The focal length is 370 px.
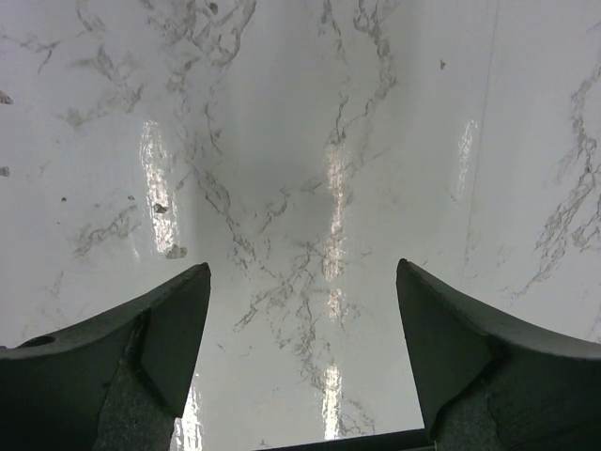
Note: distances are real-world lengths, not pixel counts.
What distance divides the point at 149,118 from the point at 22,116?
0.180 feet

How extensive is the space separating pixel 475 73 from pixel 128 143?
18.0cm

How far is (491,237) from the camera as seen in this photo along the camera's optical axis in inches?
8.77

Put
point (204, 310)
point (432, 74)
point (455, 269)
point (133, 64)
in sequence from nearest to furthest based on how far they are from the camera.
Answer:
point (204, 310), point (133, 64), point (432, 74), point (455, 269)

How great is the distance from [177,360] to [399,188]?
0.14 m

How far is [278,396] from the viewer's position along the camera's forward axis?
0.751ft

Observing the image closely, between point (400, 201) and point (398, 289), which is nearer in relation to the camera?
point (398, 289)

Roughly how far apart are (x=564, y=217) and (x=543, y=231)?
1.6 centimetres

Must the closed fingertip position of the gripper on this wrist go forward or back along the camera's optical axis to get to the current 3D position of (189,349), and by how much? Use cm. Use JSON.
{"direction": "back", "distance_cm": 2.8}

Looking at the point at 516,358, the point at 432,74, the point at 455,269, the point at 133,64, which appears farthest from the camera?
the point at 455,269

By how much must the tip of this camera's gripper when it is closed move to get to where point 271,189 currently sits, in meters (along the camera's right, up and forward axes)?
(-0.016, 0.038, 0.043)

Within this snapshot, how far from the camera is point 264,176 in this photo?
7.47 inches

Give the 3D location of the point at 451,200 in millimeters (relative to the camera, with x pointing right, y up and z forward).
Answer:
(84, 15, 211)

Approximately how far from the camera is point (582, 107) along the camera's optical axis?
8.22 inches

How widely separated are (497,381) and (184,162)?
159mm

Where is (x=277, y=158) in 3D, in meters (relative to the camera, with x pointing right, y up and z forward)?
(-0.014, 0.035, 0.188)

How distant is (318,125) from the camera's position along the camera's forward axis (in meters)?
0.19

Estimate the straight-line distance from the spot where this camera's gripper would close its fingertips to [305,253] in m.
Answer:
0.06

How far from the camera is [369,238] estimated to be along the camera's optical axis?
0.687 ft

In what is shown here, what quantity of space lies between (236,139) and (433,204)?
0.12m

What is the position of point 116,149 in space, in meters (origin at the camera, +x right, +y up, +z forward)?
(-0.090, 0.037, 0.174)

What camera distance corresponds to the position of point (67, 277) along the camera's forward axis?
0.614 feet

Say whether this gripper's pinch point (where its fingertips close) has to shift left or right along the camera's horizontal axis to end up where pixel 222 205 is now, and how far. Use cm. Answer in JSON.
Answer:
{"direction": "left", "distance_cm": 4.2}

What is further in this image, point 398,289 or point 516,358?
point 398,289

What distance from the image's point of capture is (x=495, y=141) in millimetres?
206

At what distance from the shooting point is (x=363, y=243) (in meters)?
0.21

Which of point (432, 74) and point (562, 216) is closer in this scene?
point (432, 74)
